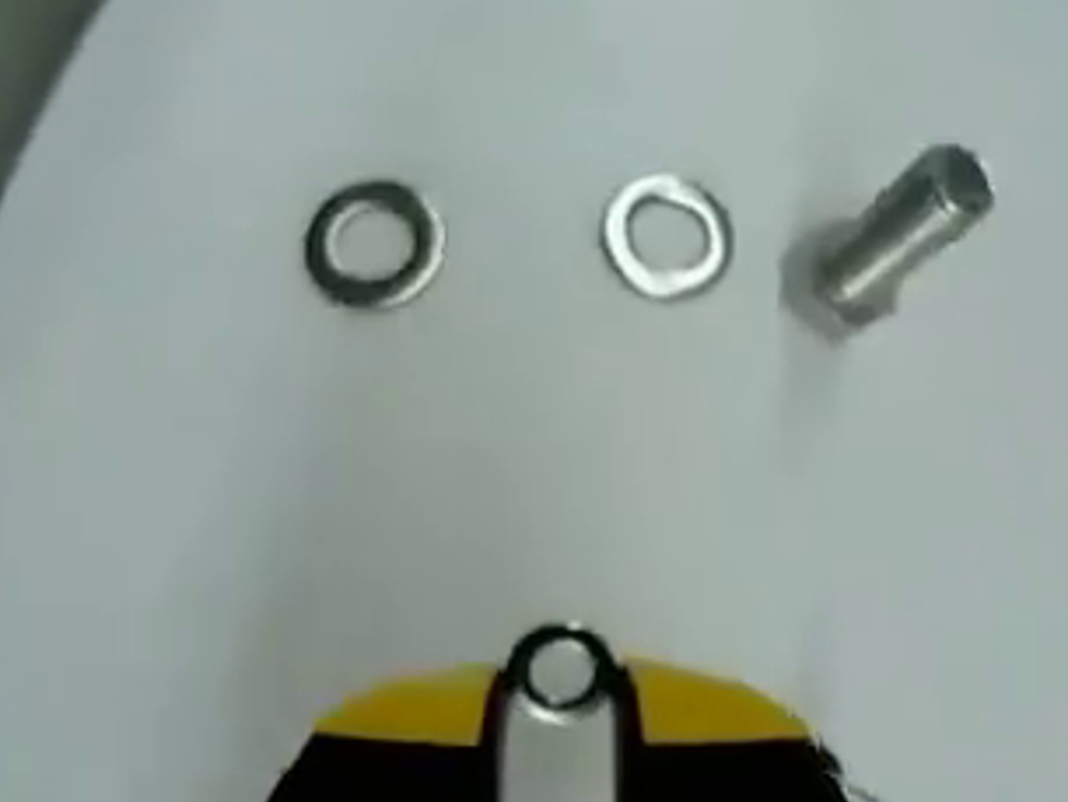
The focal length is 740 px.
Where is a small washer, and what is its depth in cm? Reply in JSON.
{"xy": [663, 187], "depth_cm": 19.7}
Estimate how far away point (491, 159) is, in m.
0.197
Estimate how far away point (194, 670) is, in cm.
15.5
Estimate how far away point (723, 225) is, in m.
0.194
